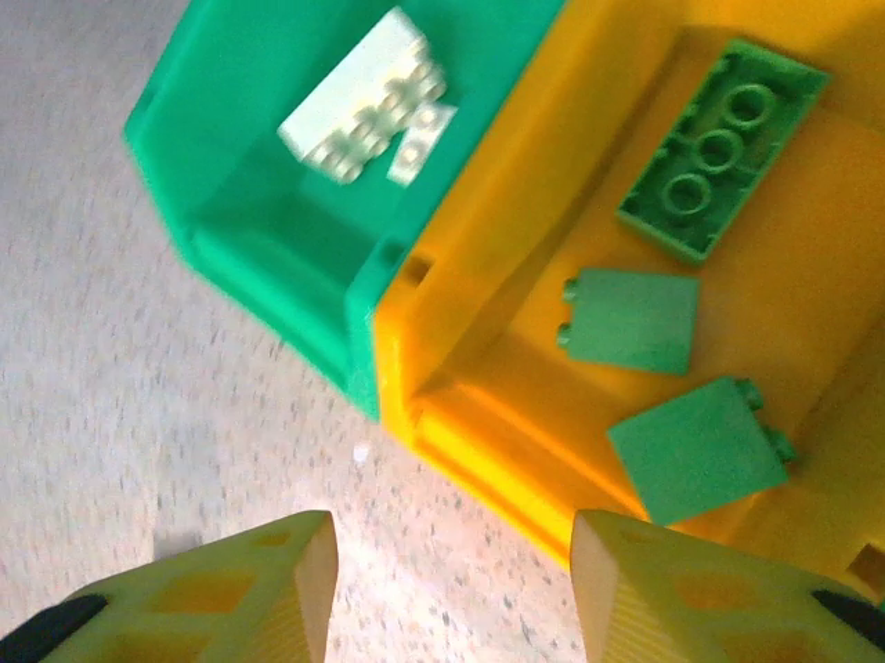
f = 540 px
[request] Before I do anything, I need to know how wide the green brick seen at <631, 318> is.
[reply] 38 millimetres.
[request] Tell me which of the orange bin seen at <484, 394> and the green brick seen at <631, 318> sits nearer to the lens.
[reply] The green brick.
